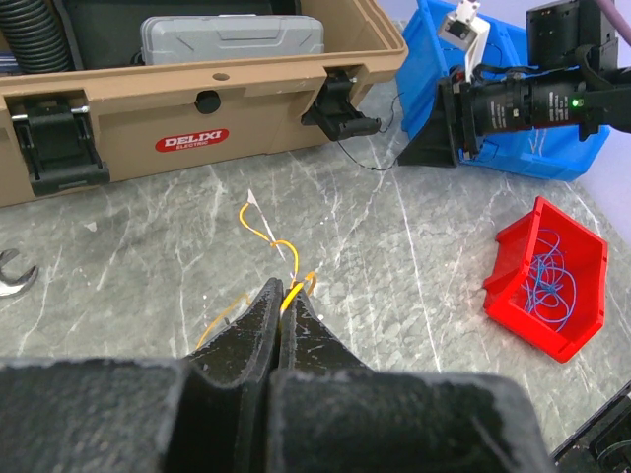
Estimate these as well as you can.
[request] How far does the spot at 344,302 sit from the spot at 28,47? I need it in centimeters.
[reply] 40.3 centimeters
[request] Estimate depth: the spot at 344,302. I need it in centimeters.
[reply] 49.4 centimeters
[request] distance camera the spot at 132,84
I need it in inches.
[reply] 12.4 inches
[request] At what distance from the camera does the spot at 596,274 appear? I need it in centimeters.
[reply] 56.3 centimeters
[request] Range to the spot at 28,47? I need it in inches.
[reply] 14.9 inches
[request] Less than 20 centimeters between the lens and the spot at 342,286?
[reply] no
